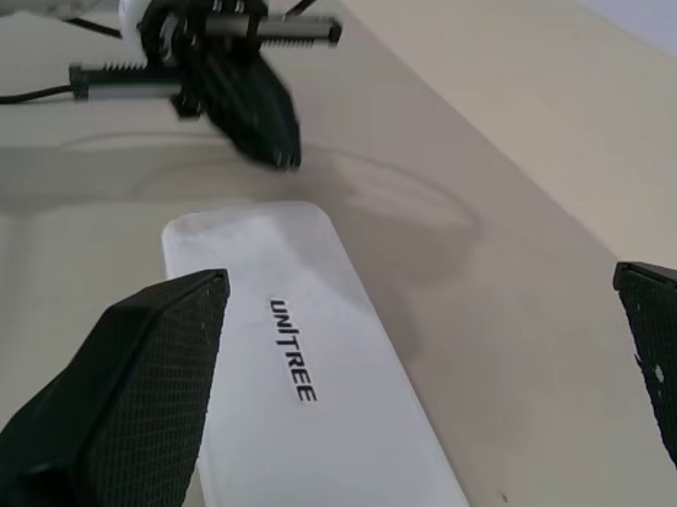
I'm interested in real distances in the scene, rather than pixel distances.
(1) What's the distance between the point at <308, 371> and the point at <186, 459>?
Solution: 6.5 inches.
(2) Along the viewing direction, how far away is the point at <310, 397>?
Solution: 9.4 inches.
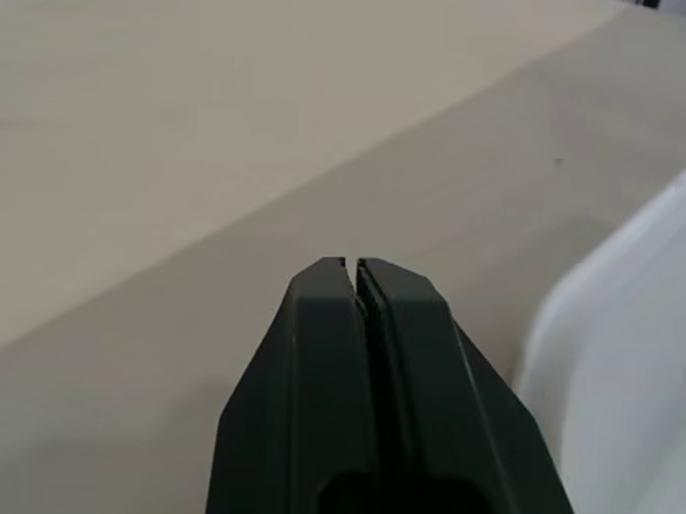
(3) What's the distance between the point at <334, 352> and the point at <300, 159>?
Solution: 10.2 inches.
(4) Along the viewing direction, how far away is the point at <513, 66>?
Solution: 18.4 inches.
